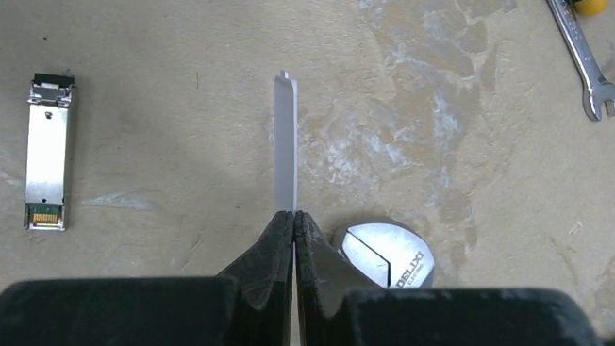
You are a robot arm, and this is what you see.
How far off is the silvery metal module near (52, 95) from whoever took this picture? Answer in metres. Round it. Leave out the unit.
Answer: 0.15
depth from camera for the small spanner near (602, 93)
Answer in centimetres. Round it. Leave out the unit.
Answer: 22
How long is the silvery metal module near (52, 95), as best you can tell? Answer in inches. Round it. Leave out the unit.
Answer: 2
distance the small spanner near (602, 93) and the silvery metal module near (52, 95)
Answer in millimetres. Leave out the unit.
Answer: 264
